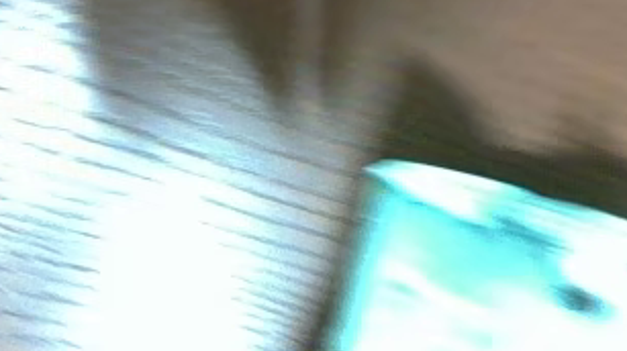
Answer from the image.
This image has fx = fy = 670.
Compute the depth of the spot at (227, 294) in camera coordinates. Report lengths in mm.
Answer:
138 mm
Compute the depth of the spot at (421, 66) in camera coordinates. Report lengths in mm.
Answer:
119 mm
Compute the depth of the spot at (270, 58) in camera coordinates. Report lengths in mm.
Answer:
113 mm
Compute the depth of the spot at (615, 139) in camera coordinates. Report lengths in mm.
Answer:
134 mm
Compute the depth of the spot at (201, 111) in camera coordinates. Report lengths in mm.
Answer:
117 mm
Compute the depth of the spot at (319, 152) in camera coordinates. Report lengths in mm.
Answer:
124 mm
